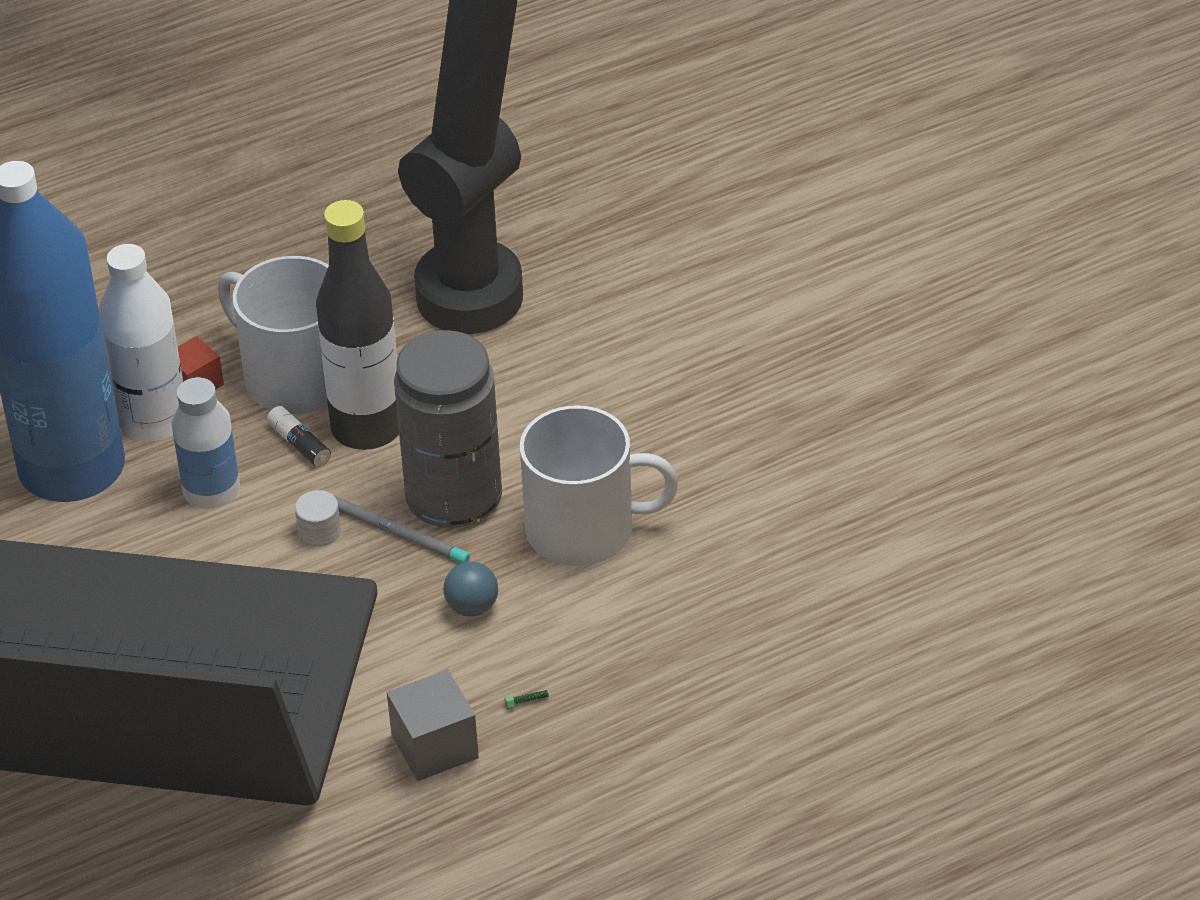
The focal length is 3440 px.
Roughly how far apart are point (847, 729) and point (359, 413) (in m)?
0.49

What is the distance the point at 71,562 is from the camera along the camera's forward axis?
2711 millimetres

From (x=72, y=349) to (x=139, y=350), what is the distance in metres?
0.09

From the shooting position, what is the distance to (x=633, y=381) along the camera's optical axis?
2853 millimetres

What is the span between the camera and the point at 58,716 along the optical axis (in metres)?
2.47

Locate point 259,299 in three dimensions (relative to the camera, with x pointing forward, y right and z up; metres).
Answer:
(2.849, -0.282, 0.125)

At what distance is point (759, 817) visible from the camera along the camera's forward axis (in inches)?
99.51

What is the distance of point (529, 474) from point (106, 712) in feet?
1.32

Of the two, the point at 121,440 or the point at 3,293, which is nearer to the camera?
the point at 3,293

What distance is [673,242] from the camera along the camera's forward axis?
2.97 meters

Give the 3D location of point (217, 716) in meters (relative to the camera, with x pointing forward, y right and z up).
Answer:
(2.421, -0.269, -0.188)

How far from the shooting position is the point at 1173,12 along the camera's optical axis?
3.17m

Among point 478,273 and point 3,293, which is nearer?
point 3,293

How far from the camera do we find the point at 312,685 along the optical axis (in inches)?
102.91

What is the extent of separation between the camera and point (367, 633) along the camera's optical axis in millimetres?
2665

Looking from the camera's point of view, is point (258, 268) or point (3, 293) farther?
point (258, 268)

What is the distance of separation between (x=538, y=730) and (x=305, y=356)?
15.76 inches
